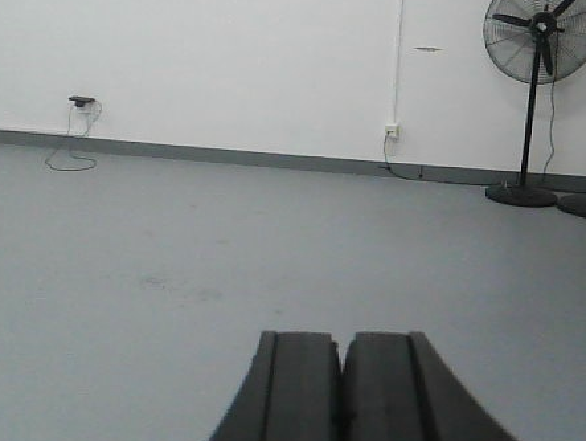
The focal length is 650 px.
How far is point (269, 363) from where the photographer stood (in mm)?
113

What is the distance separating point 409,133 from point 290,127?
2.524 ft

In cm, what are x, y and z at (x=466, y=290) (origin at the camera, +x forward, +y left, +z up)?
(248.0, -66.5, -27.0)

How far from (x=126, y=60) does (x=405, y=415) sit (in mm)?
4537

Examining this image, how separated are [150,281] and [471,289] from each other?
4.018 feet

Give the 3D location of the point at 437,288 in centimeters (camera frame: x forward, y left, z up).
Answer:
(250.4, -55.7, -26.1)

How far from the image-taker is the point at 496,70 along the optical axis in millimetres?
3834

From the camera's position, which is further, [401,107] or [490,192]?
[401,107]

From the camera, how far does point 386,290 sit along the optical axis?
2.47 meters

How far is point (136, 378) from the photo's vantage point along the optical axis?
1.88m

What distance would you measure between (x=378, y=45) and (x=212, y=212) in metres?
1.51

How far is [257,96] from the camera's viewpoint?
4230 mm

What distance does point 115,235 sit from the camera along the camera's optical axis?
302.3cm

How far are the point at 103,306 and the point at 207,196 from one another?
4.602ft

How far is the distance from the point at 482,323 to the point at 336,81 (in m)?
2.27

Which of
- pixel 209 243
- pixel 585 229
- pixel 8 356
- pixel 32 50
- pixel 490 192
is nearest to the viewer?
pixel 8 356

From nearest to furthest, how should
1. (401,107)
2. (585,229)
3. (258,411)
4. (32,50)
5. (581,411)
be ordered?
(258,411) < (581,411) < (585,229) < (401,107) < (32,50)

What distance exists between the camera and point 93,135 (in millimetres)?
4581

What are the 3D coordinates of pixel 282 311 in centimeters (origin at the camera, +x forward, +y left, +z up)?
(228.9, 3.5, -31.7)

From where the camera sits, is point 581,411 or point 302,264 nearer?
point 581,411

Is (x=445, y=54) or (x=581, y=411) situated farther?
(x=445, y=54)

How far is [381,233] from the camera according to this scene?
3.10 metres

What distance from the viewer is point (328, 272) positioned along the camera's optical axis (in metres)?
2.63
